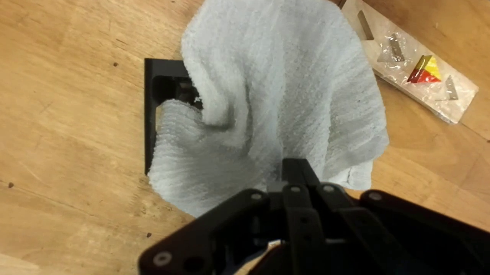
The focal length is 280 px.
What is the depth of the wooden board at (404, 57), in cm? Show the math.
Actual size ≈ 5.6 cm
Opposite edges: (387, 81), (417, 40)
Size in the image = √((417 - 387)² + (81 - 40)²) = 51 px
Distance = focal length × actual size / size in the image = 280 × 5.6 / 51 = 30.7 cm
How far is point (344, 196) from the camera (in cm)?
12.3
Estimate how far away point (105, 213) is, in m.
0.320
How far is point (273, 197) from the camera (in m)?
0.129
